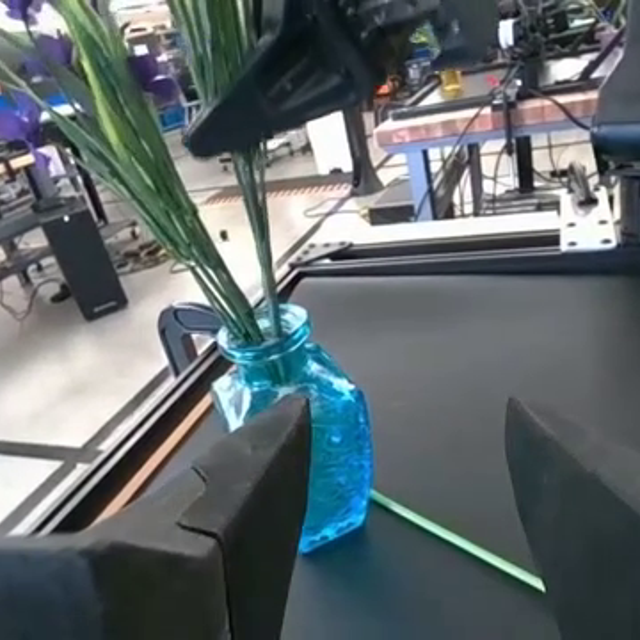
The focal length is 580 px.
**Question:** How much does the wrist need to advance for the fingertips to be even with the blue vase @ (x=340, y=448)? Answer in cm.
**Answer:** 15.4 cm

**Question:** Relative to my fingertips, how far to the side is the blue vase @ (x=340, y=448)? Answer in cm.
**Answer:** left 2.2 cm

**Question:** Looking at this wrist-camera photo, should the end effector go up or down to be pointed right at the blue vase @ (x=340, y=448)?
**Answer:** down

